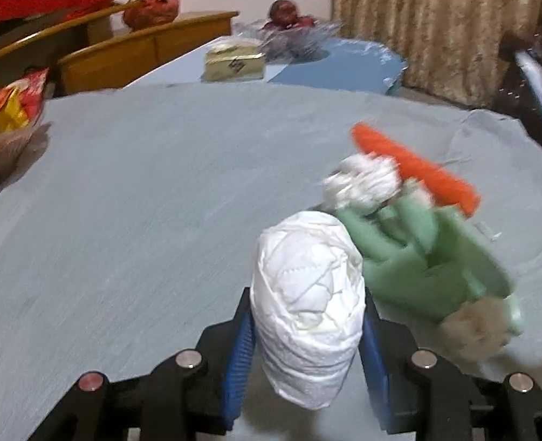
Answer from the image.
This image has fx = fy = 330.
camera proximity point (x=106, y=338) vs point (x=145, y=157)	point (x=106, y=338)
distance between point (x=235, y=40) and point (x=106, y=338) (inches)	24
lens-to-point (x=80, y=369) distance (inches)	7
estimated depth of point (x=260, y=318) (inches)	4
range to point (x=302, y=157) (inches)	15
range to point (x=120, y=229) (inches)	12
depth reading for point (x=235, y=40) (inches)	24
